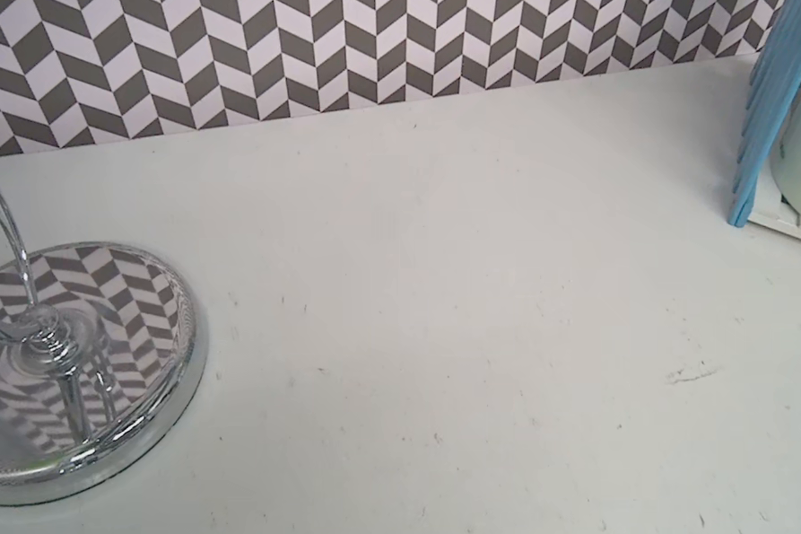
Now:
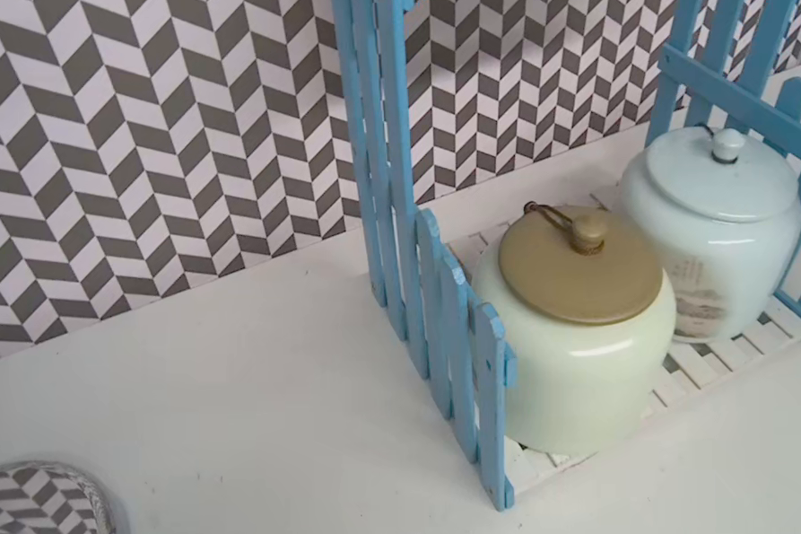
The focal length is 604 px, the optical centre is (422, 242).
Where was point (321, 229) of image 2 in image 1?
[436, 90]
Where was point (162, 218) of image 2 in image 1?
[278, 35]
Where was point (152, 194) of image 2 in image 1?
[273, 4]
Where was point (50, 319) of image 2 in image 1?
[149, 119]
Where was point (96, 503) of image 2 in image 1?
[183, 305]
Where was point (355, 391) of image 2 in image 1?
[456, 258]
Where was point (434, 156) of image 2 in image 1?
[576, 34]
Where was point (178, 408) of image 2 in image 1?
[269, 233]
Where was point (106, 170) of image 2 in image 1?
out of view
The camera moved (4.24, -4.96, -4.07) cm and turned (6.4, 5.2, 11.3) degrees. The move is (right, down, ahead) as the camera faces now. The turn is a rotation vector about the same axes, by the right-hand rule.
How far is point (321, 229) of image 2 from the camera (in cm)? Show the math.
Same point in image 1: (436, 90)
Lens distortion: small, but non-square pixels can throw off triangulation
Depth ≈ 57.9 cm
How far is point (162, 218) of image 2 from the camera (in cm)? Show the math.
Same point in image 1: (278, 35)
Lens distortion: small, but non-square pixels can throw off triangulation
Depth ≈ 49.1 cm
